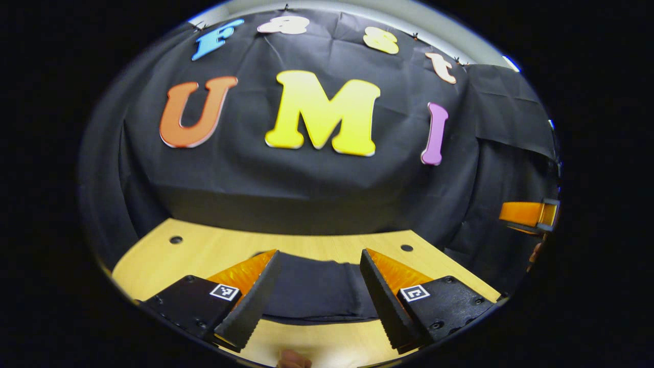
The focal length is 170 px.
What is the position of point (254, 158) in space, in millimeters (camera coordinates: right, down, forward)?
(-210, -96, 445)

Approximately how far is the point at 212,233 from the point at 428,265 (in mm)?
788

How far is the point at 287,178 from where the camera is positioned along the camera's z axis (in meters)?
0.48

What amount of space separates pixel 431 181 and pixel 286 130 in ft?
2.02

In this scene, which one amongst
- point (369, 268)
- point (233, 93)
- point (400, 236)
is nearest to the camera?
point (369, 268)

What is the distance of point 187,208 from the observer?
0.43 meters

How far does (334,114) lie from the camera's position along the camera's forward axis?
462 millimetres

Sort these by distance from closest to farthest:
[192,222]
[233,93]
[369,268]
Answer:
[369,268] → [233,93] → [192,222]

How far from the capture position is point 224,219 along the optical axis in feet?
1.56

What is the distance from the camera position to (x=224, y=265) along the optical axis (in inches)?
13.66

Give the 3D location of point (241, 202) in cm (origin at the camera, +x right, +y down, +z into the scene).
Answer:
(-26.6, 5.5, 46.5)

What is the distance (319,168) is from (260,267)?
412 millimetres

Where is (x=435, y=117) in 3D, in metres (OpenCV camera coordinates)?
(0.452, -0.322, 0.506)

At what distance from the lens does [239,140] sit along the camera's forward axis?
0.42m

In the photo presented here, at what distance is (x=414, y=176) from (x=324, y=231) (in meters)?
0.42

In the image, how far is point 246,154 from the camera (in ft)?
1.43

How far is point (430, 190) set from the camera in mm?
616

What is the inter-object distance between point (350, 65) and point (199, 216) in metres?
0.82

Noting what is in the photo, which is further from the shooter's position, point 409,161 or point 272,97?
point 409,161

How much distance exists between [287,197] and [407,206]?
0.48 metres

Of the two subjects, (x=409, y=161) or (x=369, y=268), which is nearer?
(x=369, y=268)

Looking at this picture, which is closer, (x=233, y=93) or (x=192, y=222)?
(x=233, y=93)

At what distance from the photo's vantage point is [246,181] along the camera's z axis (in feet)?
1.49
